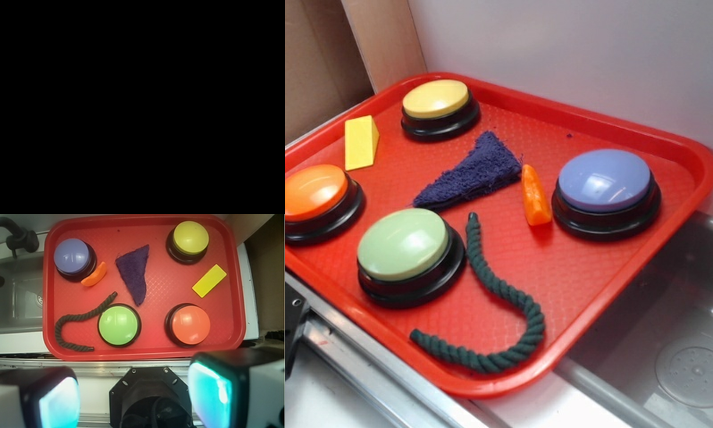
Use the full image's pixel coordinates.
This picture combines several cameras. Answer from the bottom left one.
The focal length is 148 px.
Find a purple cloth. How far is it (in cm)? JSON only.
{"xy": [135, 271], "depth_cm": 29.9}
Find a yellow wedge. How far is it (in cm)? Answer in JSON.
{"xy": [209, 281], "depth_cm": 29.8}
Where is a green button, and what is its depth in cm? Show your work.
Location: (118, 324)
Endpoints: (97, 325), (140, 325)
Size in pixels = 140 − 97 = 43 px
Physical size ≈ 7.7 cm
Distance from the camera = focal length × physical size / size in pixels = 148 × 7.7 / 43 = 26.5 cm
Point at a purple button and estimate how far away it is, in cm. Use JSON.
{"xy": [72, 256], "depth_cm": 26.7}
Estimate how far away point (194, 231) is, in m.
0.277
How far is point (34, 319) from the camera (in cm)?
29.3
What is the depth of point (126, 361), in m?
0.287
